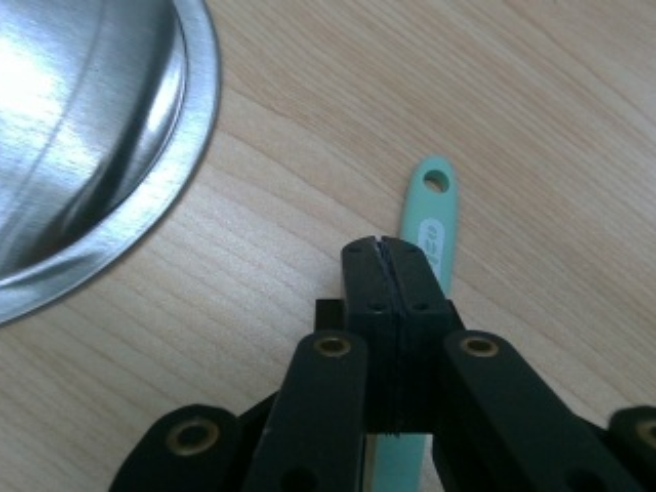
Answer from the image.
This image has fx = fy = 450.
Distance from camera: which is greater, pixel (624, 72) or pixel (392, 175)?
Pixel (624, 72)
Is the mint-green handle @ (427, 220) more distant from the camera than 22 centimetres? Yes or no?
No
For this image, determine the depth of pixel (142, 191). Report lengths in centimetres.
Approximately 12 centimetres
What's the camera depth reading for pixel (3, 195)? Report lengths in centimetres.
Approximately 11 centimetres
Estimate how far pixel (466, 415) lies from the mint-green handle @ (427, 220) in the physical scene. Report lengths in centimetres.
Approximately 7 centimetres
